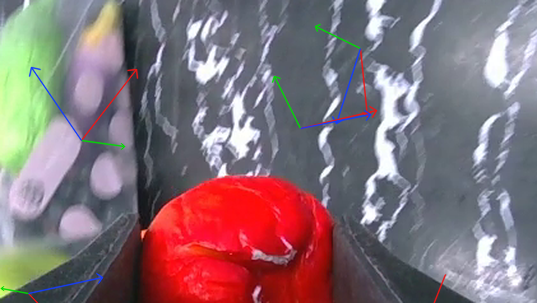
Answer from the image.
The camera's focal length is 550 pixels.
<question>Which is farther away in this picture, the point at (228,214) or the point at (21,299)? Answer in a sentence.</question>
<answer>The point at (228,214) is deeper.</answer>
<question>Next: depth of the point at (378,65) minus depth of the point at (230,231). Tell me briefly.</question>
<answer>19.4 cm more distance.</answer>
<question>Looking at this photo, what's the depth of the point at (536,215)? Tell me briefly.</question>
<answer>Around 29.0 cm.</answer>
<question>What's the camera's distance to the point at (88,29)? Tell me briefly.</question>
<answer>Roughly 38.7 cm.</answer>
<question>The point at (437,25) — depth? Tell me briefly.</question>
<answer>Approximately 30.5 cm.</answer>
